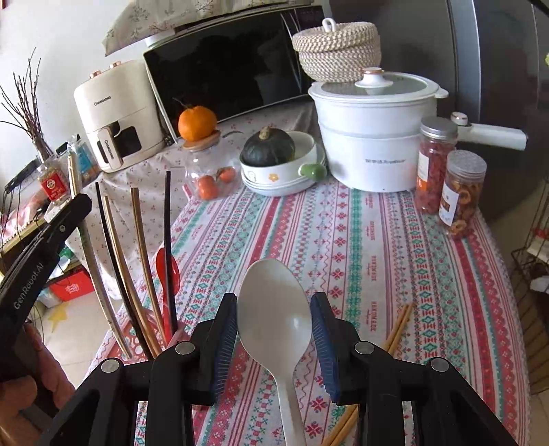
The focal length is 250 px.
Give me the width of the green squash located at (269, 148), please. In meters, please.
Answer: 0.099 m
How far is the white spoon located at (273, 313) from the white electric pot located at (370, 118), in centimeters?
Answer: 31.9 cm
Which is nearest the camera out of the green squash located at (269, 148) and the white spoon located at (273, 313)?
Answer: the white spoon
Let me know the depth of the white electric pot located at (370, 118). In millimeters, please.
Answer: 325 mm
